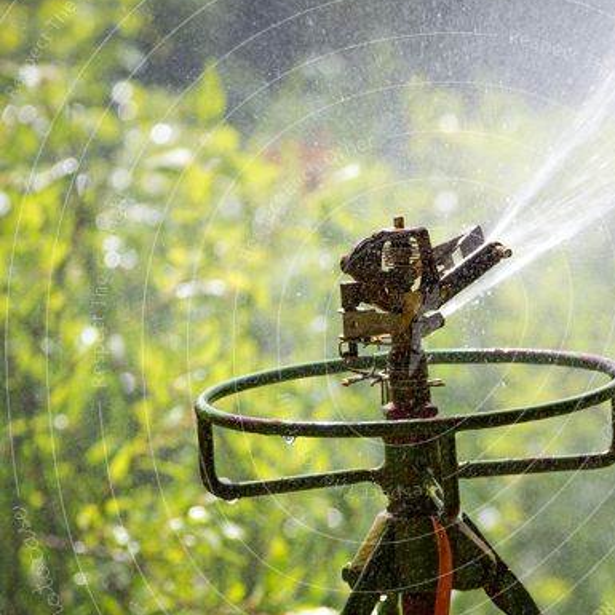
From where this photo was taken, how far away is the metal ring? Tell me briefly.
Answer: Estimated at 113.5 centimeters.
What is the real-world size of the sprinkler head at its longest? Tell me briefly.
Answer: It comes to about 9.9 centimeters.
